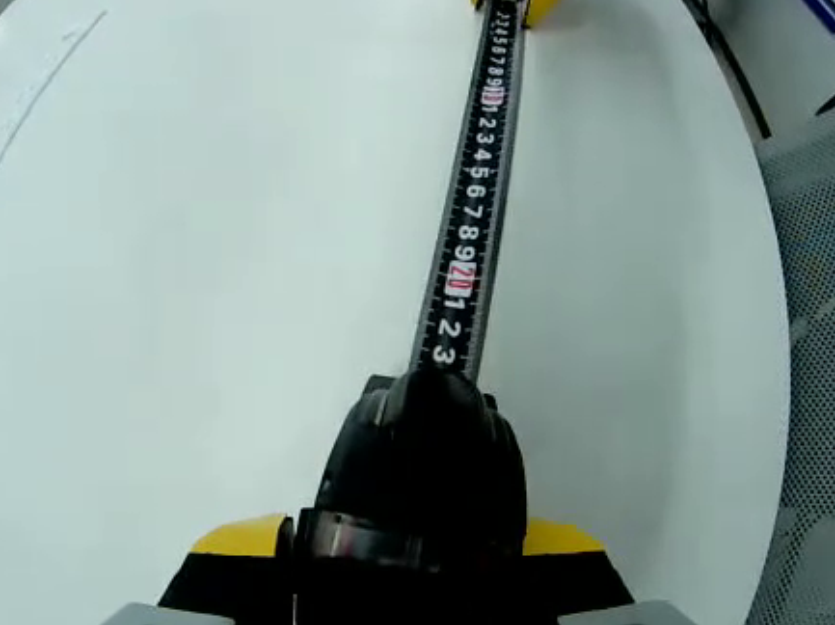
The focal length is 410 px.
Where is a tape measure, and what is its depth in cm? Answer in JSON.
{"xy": [465, 253], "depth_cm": 16.0}
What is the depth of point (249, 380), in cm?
15.4
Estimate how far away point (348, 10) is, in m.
0.21
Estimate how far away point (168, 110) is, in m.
0.19
